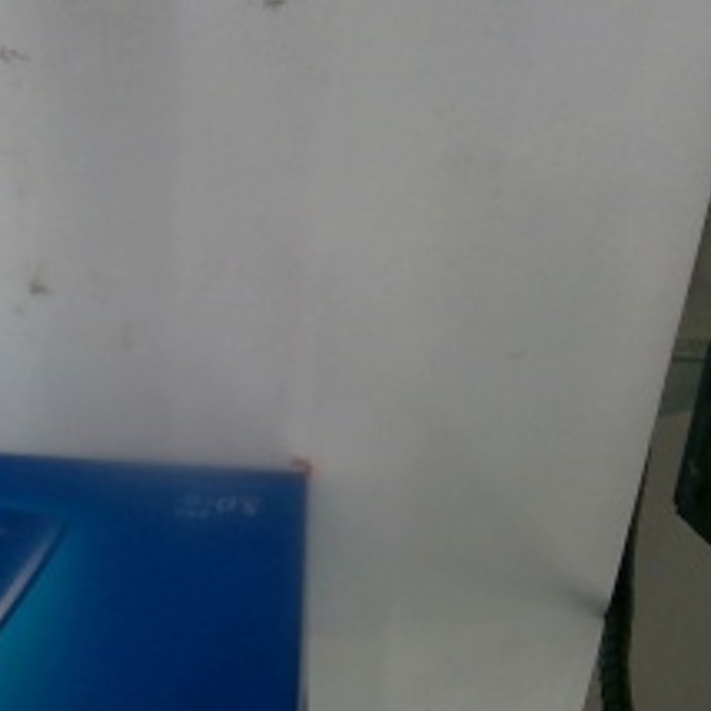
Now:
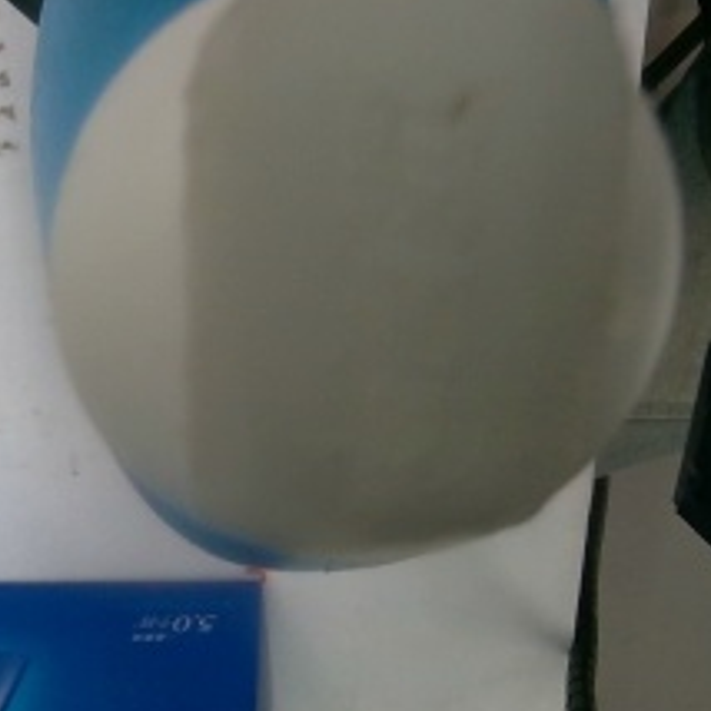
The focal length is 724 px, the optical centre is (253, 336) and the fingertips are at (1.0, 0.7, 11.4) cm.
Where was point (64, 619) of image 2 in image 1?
[106, 491]
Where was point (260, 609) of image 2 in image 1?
[304, 504]
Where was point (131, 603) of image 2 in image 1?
[174, 483]
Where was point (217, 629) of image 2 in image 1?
[260, 518]
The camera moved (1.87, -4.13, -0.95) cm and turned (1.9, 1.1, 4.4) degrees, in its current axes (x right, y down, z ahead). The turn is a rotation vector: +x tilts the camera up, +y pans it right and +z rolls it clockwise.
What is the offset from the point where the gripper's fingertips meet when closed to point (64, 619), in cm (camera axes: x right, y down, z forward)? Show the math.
Match in image 1: (106, 491)
Lens distortion: small
With the camera's turn undone = (106, 491) rotated by (-1.9, -1.1, -4.4) degrees = (104, 528)
Parallax in y = 528 − 619 = -91 px
Pixels from centre = 528 − 336 = 192 px
Depth = (focal length × move down − pixels from centre × move ahead) ÷ parallax = (724 × (-4.13) − 192 × (-0.95)) ÷ (-91) = (-2990.12 − (-182.4)) ÷ (-91) = -2807.72 ÷ (-91) = 30.9 cm
Right of the camera = (x − centre x) × depth ÷ focal length = (64 − 253) × 30.9 ÷ 724 = -8.1 cm
Down from the camera = (y − centre y) × depth ÷ focal length = (619 − 336) × 30.9 ÷ 724 = 12.1 cm
From the fingertips = (right, down, depth) − fingertips = (-8.1, 12.1, 30.9) − (1.0, 0.7, 11.4) = (-9.1, 11.4, 19.5) cm
Between the fingers? no
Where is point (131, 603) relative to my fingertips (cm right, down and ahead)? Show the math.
Match in image 1: (174, 483)
Lens distortion: small
With the camera's turn undone = (174, 483) rotated by (-1.9, -1.1, -4.4) degrees = (172, 515)
Parallax in y = 515 − 603 = -88 px
Pixels from centre = 515 − 336 = 179 px
Depth = (focal length × move down − pixels from centre × move ahead) ÷ parallax = (724 × (-4.13) − 179 × (-0.95)) ÷ (-88) = (-2990.12 − (-170.05)) ÷ (-88) = -2820.07 ÷ (-88) = 32.0 cm
Right of the camera = (x − centre x) × depth ÷ focal length = (131 − 253) × 32.0 ÷ 724 = -5.4 cm
Down from the camera = (y − centre y) × depth ÷ focal length = (603 − 336) × 32.0 ÷ 724 = 11.8 cm
From the fingertips = (right, down, depth) − fingertips = (-5.4, 11.8, 32.0) − (1.0, 0.7, 11.4) = (-6.4, 11.1, 20.6) cm
Between the fingers? no
